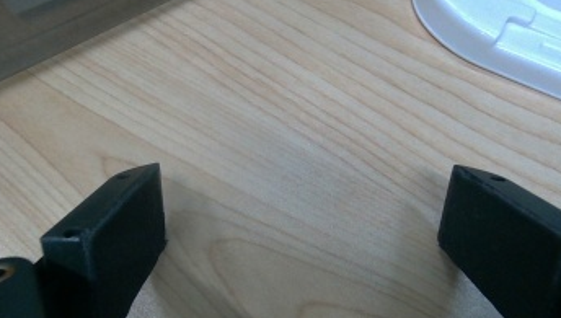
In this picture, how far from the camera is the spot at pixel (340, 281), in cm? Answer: About 9.5cm.
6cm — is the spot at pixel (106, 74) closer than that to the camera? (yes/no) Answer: No.
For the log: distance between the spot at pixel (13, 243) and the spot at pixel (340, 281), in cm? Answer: About 9.3cm.
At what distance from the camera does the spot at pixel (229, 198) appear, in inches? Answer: About 4.2in.
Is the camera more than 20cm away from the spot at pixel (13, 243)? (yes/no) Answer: No.
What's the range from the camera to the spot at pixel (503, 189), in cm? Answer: About 7.6cm.
